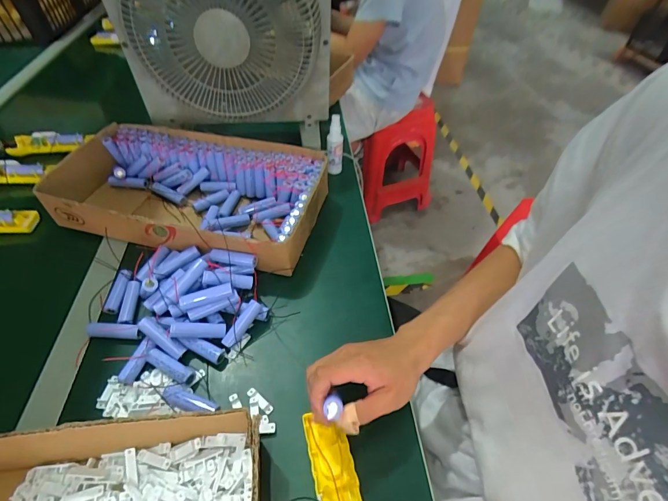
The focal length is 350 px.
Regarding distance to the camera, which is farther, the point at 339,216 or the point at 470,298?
the point at 339,216

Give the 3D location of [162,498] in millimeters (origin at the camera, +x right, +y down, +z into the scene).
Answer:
(-161, 233, 331)

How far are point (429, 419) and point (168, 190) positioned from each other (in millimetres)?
570

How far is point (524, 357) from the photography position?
34.4 cm

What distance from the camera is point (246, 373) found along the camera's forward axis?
1.423 feet

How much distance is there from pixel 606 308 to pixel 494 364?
15.5 centimetres

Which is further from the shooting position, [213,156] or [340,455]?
[213,156]

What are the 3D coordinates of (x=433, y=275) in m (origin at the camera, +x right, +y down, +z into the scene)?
(0.420, 0.106, 1.485)

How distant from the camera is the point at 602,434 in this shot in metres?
0.26

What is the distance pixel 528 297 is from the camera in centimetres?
33.9

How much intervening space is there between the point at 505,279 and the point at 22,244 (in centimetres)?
75.2

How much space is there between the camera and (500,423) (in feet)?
1.17

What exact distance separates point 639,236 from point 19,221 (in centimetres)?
80.9

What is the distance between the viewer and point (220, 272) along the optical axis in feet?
1.59

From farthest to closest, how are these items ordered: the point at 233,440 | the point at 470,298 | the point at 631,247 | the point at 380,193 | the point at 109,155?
the point at 380,193 → the point at 109,155 → the point at 470,298 → the point at 233,440 → the point at 631,247

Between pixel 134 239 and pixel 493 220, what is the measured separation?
1.71 m

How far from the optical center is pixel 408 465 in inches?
14.50

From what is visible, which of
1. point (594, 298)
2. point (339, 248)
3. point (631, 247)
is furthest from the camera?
point (339, 248)

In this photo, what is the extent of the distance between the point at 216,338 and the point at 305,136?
1.813 ft

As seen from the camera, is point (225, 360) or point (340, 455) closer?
point (340, 455)

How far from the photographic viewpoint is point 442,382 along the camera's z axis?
519 millimetres

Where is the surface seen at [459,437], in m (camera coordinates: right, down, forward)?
(0.163, 0.244, 0.460)

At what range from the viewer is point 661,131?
0.802 ft
